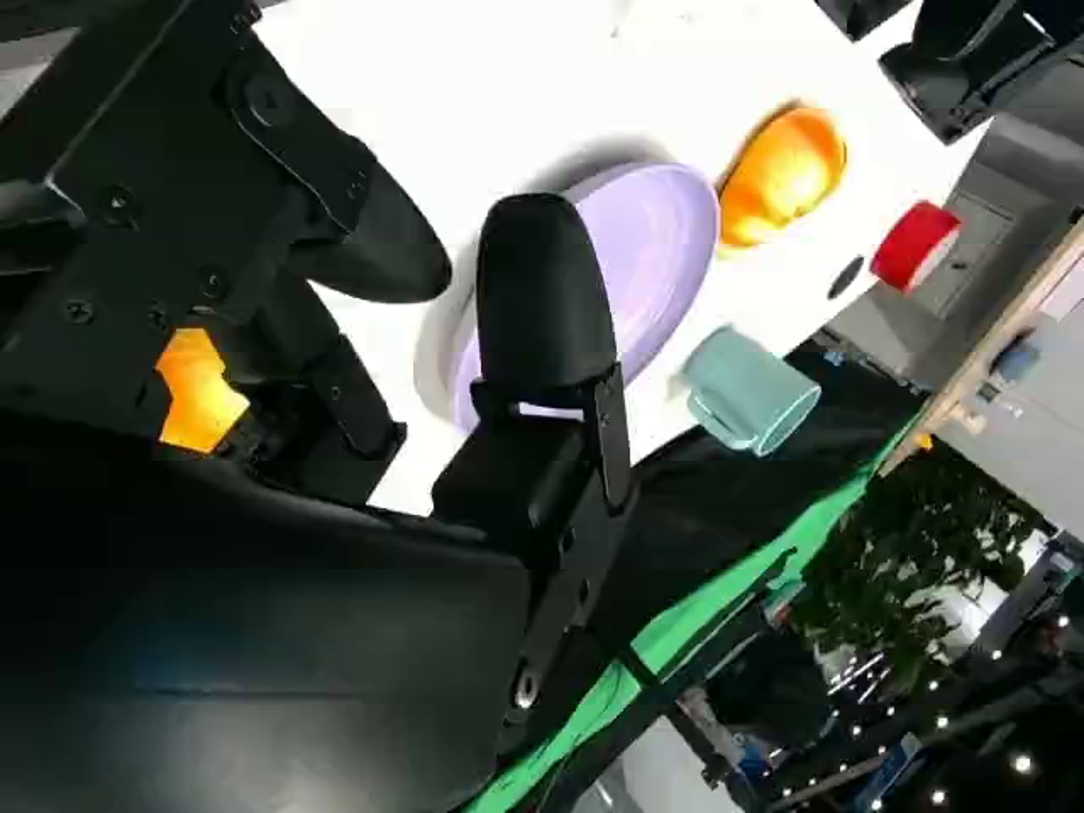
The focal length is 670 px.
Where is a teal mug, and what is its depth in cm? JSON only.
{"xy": [749, 395], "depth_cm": 54.7}
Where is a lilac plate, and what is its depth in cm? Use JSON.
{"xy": [637, 261], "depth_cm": 39.5}
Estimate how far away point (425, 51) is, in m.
0.224
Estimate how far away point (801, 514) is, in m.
1.041
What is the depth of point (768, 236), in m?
0.423
